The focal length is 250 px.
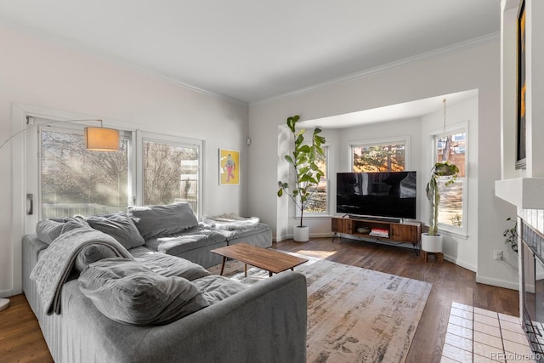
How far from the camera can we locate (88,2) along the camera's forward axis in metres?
2.28

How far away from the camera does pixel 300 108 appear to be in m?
4.56

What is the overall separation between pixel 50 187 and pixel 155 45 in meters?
2.07

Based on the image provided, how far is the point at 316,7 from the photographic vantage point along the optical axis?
2338 millimetres

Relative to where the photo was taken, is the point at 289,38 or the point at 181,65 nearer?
the point at 289,38

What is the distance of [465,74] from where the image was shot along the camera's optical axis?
2988 millimetres

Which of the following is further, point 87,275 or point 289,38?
point 289,38

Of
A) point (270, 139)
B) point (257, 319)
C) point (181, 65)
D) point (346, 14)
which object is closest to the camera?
point (257, 319)

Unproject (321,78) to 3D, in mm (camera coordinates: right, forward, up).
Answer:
(802, 4016, 1659)

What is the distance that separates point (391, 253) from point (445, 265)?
2.49 ft

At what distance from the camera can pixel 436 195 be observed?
3.62 meters

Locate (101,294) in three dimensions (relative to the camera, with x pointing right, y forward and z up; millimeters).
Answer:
(-703, 1027, -467)

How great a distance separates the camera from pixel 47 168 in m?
2.88

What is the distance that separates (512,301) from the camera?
2.47m

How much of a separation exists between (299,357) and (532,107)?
4.92 feet

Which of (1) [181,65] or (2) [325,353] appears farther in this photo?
(1) [181,65]

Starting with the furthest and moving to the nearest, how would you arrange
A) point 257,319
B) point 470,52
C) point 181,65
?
1. point 181,65
2. point 470,52
3. point 257,319

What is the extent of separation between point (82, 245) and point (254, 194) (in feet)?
12.6

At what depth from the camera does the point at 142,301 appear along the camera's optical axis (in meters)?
0.92

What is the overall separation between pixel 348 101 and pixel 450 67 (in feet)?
4.42

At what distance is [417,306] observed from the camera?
237 cm

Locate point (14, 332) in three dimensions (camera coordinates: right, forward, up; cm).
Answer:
(-202, 195, -119)

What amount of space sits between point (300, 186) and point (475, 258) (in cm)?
299
